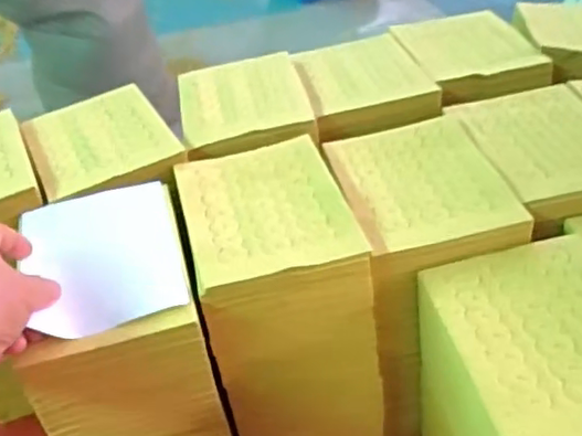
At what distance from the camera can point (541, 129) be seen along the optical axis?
571 mm

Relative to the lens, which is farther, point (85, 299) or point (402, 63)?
point (402, 63)

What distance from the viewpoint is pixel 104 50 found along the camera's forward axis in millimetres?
2172

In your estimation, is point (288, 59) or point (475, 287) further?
point (288, 59)

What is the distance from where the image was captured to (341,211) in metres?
0.487

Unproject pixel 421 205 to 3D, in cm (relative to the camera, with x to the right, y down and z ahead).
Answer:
(9.6, -0.8, 50.4)

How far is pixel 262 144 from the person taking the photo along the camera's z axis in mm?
570

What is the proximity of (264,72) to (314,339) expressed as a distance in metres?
0.310

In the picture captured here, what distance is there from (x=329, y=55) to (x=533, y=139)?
245 millimetres

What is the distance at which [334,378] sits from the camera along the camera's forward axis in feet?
1.643

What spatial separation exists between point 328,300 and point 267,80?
28.5 centimetres

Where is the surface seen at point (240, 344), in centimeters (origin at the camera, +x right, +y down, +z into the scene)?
(-3.6, 8.9, 46.3)

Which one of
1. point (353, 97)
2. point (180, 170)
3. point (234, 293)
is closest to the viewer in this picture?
point (234, 293)

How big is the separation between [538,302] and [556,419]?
92 mm

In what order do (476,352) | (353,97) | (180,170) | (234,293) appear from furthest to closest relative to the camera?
(353,97), (180,170), (234,293), (476,352)

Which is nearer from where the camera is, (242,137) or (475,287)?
(475,287)

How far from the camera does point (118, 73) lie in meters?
2.194

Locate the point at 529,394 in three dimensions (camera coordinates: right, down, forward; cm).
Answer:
(13.4, 10.0, 36.9)

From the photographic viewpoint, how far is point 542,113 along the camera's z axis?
59.3cm

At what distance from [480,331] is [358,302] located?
86 mm

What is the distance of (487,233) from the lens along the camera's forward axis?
0.469 m

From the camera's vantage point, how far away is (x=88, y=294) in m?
0.448

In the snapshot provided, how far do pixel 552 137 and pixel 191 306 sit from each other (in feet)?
1.075
